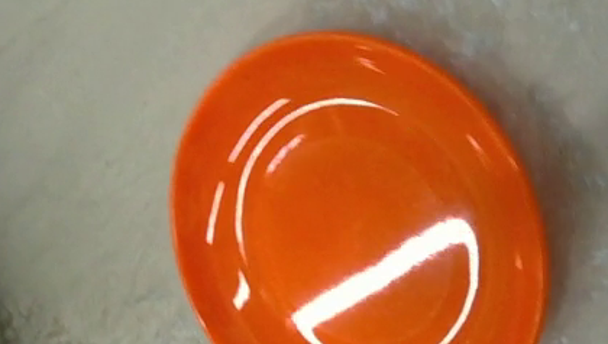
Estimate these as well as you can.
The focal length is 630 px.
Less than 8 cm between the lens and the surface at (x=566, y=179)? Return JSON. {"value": false}
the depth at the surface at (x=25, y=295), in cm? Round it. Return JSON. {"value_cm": 36}
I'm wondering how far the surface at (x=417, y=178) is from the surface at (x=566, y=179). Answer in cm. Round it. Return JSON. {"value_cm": 5}
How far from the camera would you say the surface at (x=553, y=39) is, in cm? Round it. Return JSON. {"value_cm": 18}
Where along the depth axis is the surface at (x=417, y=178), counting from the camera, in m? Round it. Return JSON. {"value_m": 0.21}
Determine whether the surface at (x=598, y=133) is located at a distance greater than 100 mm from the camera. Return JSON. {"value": true}
